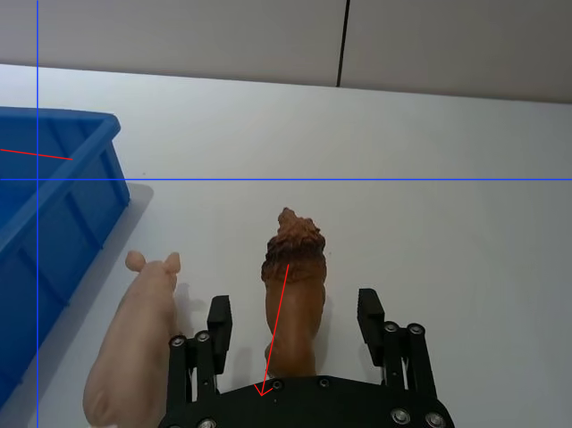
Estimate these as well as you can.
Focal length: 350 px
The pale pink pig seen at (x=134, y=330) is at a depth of 6.2 inches.
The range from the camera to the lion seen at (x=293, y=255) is 6.8 inches.
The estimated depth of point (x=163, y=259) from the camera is 9.9 inches.
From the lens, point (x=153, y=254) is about 10.0 inches away.
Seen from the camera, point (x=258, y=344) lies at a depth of 8.1 inches.
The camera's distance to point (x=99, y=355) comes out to 6.0 inches.
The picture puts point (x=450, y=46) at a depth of 16.3 inches.
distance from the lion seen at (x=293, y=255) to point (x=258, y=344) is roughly 2.7 inches
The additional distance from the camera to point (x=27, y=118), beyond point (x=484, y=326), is 1.3 inches.
